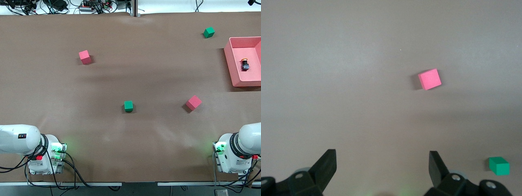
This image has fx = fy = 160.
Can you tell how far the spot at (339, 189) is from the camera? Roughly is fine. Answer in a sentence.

The camera is 70 centimetres from the spot at (339, 189).

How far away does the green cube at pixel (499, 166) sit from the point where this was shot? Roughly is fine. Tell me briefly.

Around 61 centimetres.

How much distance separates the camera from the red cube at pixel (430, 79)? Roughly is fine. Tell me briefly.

Close to 56 centimetres.

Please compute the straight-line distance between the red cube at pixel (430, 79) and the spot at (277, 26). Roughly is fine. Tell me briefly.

About 61 centimetres, straight-line.

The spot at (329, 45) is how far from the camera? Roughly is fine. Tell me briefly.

Estimated at 60 centimetres.

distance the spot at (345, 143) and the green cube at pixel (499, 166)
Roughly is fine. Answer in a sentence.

That's roughly 62 centimetres.

